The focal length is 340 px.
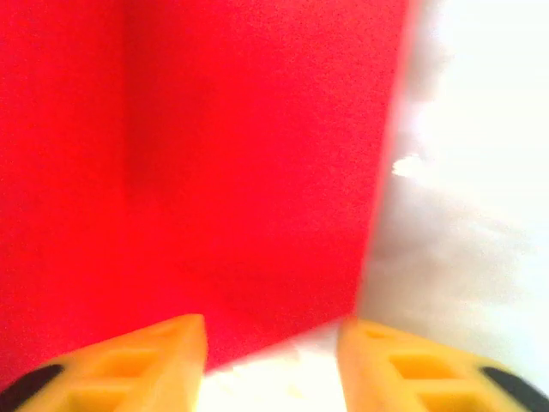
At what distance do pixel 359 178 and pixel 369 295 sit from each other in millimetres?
33

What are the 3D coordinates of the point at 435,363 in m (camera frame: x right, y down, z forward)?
(0.034, 0.032, 0.069)

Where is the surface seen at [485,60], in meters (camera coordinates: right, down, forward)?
(0.045, -0.031, 0.070)

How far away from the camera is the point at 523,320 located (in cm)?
7.8

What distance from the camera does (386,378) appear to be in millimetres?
61

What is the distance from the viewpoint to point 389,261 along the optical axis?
89mm

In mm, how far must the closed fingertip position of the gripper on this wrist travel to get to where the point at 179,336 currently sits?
28

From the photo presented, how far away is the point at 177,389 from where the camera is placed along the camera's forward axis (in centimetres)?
6.9

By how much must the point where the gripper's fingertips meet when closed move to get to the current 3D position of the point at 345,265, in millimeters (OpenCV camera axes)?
(21, -18, 1)

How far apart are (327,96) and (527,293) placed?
0.066 m

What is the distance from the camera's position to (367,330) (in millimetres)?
81

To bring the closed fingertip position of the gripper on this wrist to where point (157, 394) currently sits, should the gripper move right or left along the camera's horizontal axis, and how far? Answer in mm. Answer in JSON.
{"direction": "left", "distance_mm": 20}

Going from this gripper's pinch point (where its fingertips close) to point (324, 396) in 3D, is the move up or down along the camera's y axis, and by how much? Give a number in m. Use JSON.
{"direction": "down", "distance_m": 0.026}

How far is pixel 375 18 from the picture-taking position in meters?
0.078

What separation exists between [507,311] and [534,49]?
0.057 meters

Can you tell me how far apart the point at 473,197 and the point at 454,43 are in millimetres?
34

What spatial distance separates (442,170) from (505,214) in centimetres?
1.6

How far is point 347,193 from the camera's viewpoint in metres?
0.090

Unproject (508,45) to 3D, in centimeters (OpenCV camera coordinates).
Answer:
(4.9, -3.3, 6.8)

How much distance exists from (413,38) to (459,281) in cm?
5.9

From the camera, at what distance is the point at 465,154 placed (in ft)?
0.249

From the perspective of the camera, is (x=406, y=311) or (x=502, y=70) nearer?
(x=502, y=70)

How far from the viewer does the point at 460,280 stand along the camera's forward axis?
0.082 m
